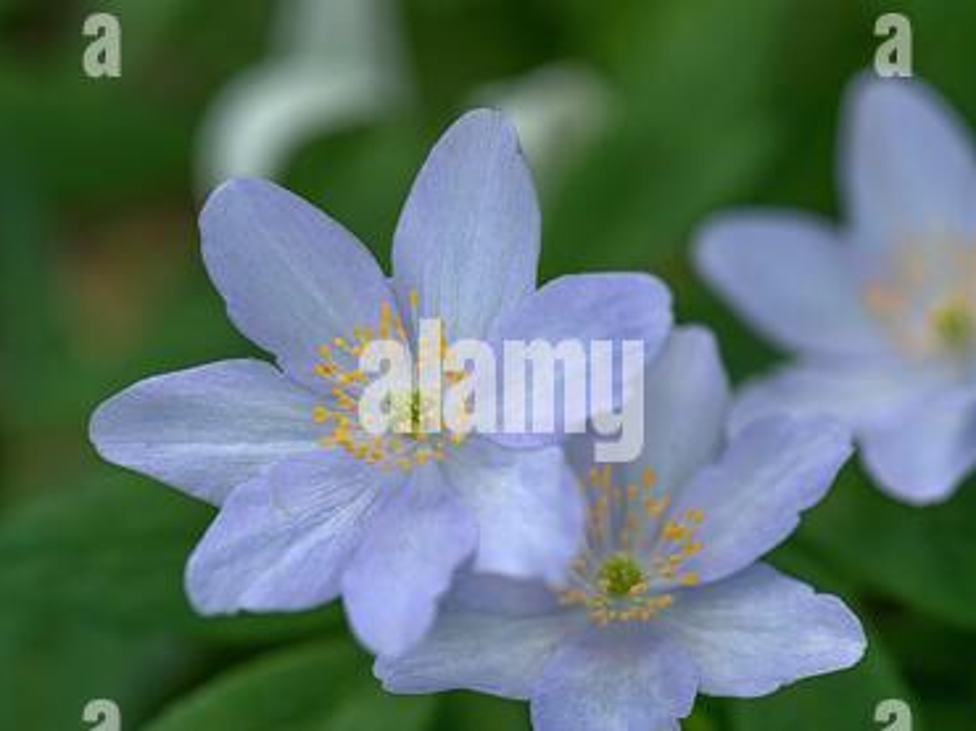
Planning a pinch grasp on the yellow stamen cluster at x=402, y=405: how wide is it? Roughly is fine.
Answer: 0.01 meters.
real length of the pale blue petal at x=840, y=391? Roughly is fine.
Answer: 0.02 meters.
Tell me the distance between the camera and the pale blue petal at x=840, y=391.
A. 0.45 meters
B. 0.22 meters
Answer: B. 0.22 meters
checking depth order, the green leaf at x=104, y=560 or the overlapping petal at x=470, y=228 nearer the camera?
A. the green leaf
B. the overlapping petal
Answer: B. the overlapping petal
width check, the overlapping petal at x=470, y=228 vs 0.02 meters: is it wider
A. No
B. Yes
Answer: A. No
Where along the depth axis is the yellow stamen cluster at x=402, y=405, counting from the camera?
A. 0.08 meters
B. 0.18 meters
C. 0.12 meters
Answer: B. 0.18 meters
